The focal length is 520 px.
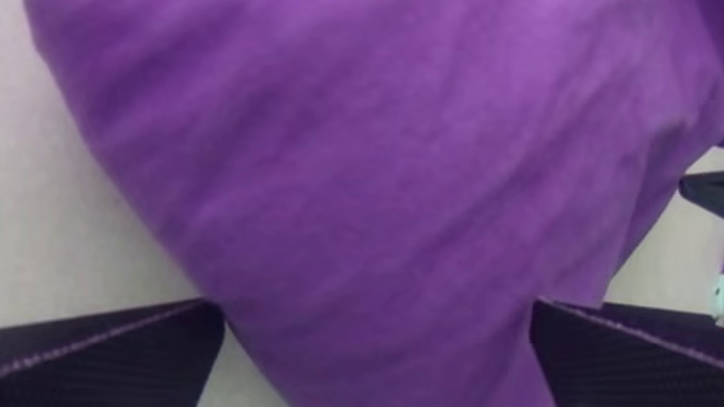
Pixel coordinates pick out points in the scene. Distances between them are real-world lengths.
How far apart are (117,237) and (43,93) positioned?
37 mm

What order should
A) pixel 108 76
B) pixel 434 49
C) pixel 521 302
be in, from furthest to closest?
1. pixel 521 302
2. pixel 434 49
3. pixel 108 76

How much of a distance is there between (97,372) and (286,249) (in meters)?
0.040

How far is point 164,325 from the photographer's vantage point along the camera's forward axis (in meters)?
0.082

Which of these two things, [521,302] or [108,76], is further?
[521,302]

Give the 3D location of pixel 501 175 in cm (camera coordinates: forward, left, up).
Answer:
(10.3, -2.8, 0.6)

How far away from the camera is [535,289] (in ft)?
0.384

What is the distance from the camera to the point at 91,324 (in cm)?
6.9

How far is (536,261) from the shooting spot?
11.5 centimetres

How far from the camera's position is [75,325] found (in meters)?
0.067

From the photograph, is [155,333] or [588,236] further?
[588,236]

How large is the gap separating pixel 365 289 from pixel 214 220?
3.1cm

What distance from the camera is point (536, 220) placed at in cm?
11.3

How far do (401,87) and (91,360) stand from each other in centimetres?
6.7

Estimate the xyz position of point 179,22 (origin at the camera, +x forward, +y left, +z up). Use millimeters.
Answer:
(75, 29, 28)

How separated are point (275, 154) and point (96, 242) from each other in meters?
0.053

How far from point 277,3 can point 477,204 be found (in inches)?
2.11

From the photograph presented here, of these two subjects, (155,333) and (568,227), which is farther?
(568,227)

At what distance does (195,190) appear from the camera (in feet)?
0.280

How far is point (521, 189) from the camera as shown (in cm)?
10.8

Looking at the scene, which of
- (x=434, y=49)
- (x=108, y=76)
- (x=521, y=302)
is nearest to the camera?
(x=108, y=76)

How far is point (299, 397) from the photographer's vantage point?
0.110 m

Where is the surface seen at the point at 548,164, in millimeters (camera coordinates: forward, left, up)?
(115, -43, 9)
